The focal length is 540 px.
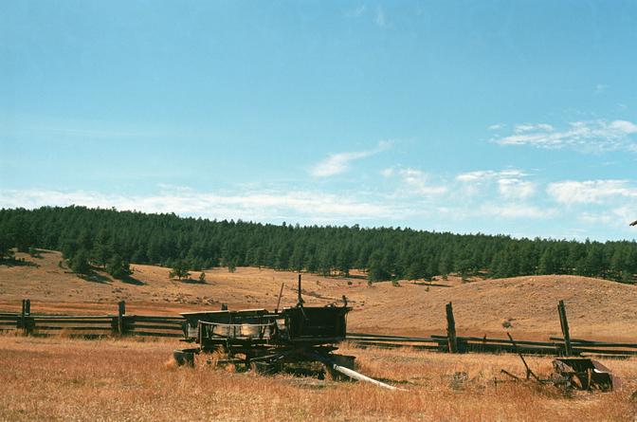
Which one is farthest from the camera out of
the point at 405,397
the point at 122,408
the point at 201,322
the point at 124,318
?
the point at 124,318

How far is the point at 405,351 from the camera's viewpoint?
937 inches

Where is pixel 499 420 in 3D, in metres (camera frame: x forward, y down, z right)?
(8.59, 3.30, 2.85)

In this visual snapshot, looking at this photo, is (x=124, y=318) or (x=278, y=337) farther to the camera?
(x=124, y=318)

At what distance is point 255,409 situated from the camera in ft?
29.1

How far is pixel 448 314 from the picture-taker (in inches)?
955

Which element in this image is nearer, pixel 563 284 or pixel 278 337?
pixel 278 337

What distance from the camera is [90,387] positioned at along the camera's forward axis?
10.4m

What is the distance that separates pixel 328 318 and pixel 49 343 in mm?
12540

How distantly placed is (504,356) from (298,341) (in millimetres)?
12070

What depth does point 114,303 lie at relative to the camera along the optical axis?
63.9 m

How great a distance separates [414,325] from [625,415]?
3339 cm

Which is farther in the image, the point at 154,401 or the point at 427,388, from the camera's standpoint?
the point at 427,388

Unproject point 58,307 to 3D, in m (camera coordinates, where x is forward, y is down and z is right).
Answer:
(52.03, 9.24, -24.87)

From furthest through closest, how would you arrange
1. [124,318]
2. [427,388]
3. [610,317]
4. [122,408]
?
[610,317]
[124,318]
[427,388]
[122,408]

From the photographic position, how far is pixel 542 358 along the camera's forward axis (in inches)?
815

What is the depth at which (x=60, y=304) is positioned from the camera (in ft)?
187

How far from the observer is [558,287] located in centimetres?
4625

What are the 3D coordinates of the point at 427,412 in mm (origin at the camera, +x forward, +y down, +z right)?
(9195, 3410, 1849)

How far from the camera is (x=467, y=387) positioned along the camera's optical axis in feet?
40.3

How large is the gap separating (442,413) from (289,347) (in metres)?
6.06

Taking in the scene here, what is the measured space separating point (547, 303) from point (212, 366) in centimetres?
3579

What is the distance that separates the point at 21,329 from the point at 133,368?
14588 mm
